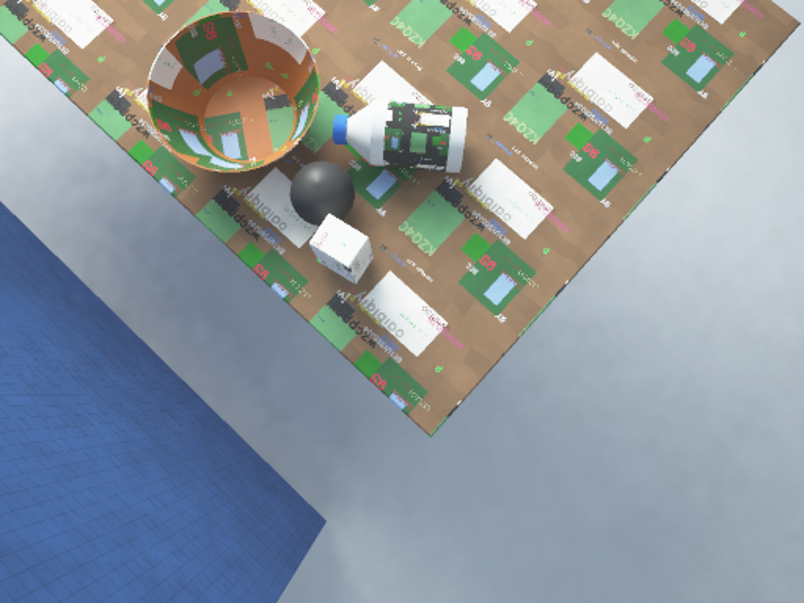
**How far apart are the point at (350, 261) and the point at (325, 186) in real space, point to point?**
3.4in.

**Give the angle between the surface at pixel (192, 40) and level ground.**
65°.

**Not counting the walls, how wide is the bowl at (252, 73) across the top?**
6.8in.

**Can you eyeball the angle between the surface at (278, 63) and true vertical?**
33°.

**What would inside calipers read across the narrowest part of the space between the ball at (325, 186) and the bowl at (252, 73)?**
0.8in.

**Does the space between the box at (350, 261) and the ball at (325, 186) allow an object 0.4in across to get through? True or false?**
False.

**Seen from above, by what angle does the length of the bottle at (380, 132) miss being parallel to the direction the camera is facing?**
83°.

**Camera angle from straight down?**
9°.

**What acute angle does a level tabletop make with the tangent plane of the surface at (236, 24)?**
66°.

